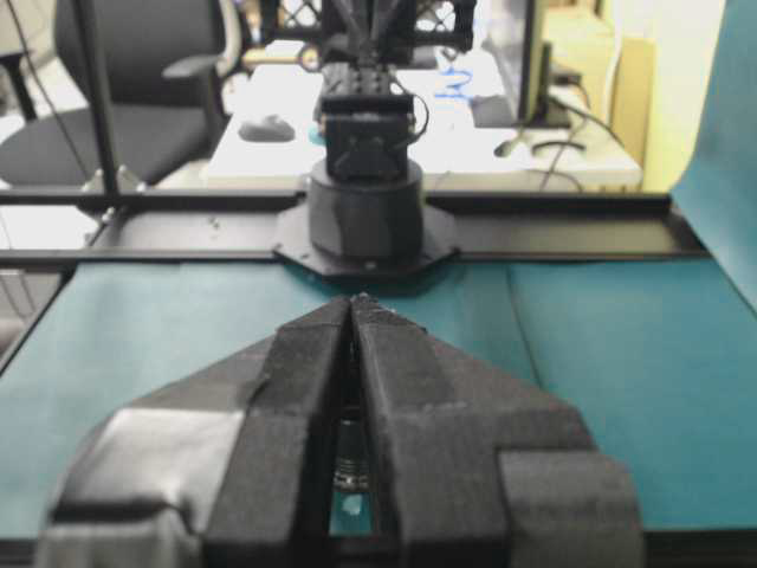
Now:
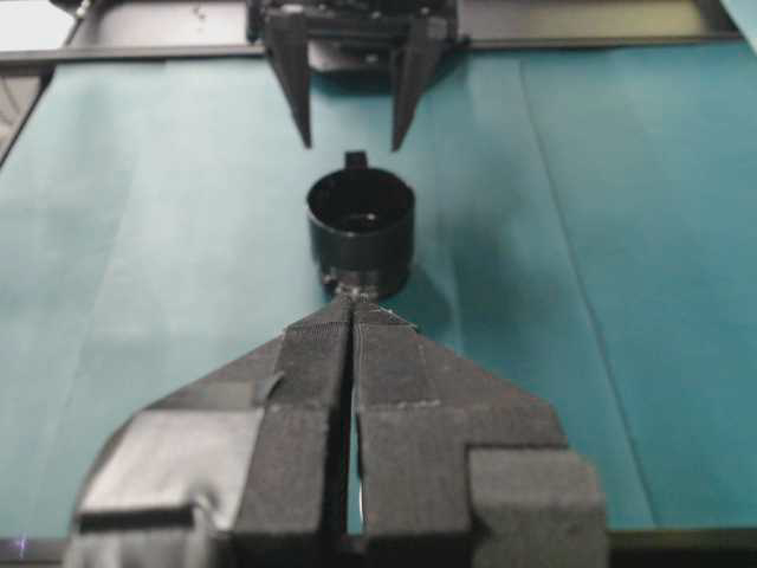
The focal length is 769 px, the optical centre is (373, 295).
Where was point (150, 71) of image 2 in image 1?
[166, 271]
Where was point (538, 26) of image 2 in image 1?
[522, 241]
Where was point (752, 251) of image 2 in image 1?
[735, 447]
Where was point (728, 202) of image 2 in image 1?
[707, 401]
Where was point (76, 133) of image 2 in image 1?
[92, 323]
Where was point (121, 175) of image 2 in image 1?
[131, 363]
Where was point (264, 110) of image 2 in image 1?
[269, 308]
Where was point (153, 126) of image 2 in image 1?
[165, 319]
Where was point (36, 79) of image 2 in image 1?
[56, 278]
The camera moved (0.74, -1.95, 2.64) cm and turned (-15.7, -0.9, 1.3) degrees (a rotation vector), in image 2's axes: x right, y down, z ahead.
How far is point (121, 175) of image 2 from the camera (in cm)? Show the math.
Same point in image 1: (131, 363)
Lens distortion: small
Without the rotation = (131, 363) rotated by (15.7, 0.9, -1.3) degrees = (141, 156)
Parallax in x = 141 - 121 = 20 px
Pixels from centre = 141 - 373 = -232 px
Depth = (focal length * move right - pixels from centre * move ahead) / parallax = (769 * 0.74 - (-232) * 2.64) / 20 = (569.06 - (-612.48)) / 20 = 1181.54 / 20 = 59.1 cm
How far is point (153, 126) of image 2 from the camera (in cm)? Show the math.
Same point in image 1: (165, 319)
Lens distortion: small
Without the rotation = (165, 319) rotated by (15.7, 0.9, -1.3) degrees = (170, 110)
Parallax in x = 170 - 153 = 17 px
Pixels from centre = 170 - 373 = -203 px
Depth = (focal length * move right - pixels from centre * move ahead) / parallax = (769 * 0.74 - (-203) * 2.64) / 17 = (569.06 - (-535.92)) / 17 = 1104.98 / 17 = 65.0 cm
